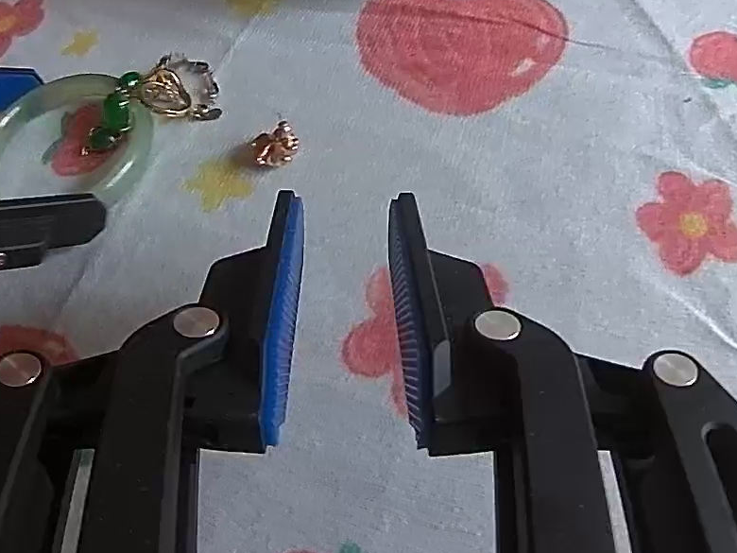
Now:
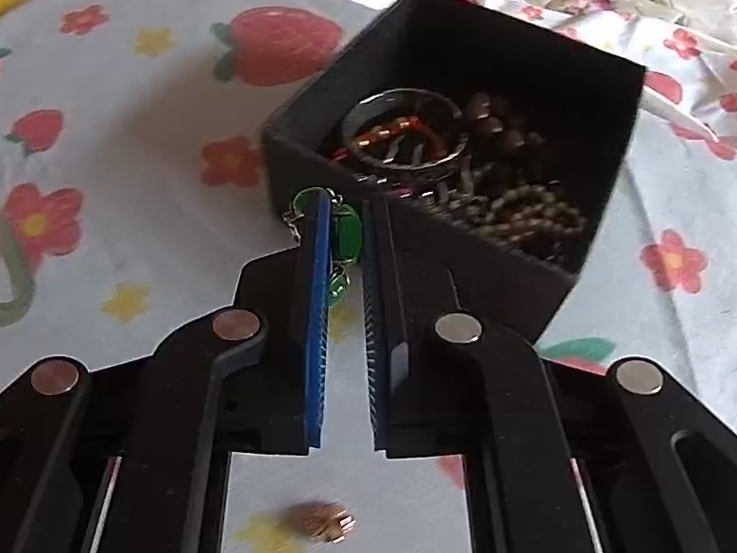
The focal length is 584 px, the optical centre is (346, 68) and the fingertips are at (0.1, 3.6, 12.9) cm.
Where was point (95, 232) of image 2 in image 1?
[56, 10]
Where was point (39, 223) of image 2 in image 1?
[8, 22]
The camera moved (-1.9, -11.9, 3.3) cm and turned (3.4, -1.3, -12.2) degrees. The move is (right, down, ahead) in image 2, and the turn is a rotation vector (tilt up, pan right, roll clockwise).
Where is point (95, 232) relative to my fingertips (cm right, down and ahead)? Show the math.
Same point in image 1: (56, 10)
Lens distortion: too large to triangulate
Depth ≈ 24.5 cm
Right of the camera ≈ -11.6 cm
Down from the camera ≈ 7.6 cm
From the fingertips = (right, down, depth) − fingertips = (-11.6, 7.6, 24.5) − (0.1, 3.6, 12.9) = (-11.7, 4.0, 11.6) cm
Between the fingers? no
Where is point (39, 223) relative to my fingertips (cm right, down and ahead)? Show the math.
Same point in image 1: (8, 22)
Lens distortion: too large to triangulate
Depth ≈ 24.6 cm
Right of the camera ≈ -14.8 cm
Down from the camera ≈ 7.5 cm
From the fingertips = (right, down, depth) − fingertips = (-14.8, 7.5, 24.6) − (0.1, 3.6, 12.9) = (-14.9, 3.9, 11.7) cm
Between the fingers? no
